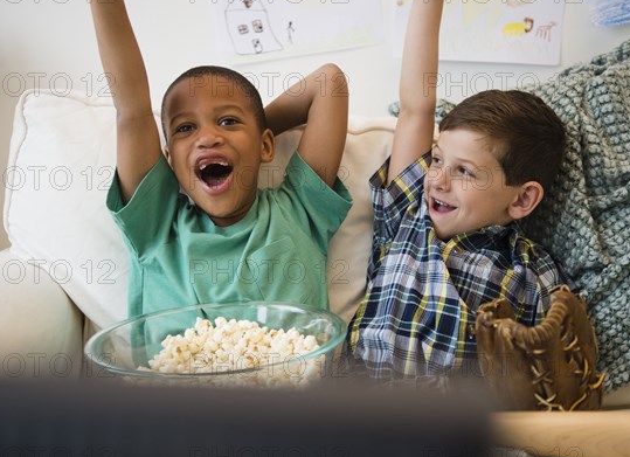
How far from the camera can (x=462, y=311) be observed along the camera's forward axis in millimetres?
1209

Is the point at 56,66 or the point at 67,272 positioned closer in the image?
the point at 67,272

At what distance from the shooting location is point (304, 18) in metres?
1.77

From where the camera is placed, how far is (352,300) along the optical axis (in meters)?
1.35

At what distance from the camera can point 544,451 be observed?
868 mm

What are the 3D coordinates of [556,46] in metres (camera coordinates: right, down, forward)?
(0.58, -0.44, 1.80)

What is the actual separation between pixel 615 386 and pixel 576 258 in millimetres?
228

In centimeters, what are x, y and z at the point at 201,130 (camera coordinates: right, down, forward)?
(-19, -17, 127)

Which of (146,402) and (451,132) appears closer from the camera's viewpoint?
(146,402)

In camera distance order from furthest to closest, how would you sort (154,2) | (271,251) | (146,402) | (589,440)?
(154,2), (271,251), (589,440), (146,402)

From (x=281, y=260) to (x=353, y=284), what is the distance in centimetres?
17

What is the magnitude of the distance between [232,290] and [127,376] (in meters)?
0.34

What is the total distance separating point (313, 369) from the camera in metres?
0.94

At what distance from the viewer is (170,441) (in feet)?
0.73

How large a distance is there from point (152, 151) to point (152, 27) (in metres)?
0.65

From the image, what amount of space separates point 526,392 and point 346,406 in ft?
2.78

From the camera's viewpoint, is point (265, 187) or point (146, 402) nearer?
point (146, 402)

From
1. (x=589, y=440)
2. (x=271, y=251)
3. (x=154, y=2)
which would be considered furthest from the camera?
(x=154, y=2)

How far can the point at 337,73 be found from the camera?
139cm

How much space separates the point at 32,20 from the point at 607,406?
151cm

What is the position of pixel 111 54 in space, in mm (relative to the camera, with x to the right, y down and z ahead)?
(-320, -274, 1169)

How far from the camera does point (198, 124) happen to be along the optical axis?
128 cm

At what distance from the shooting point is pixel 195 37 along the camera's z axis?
1.78m
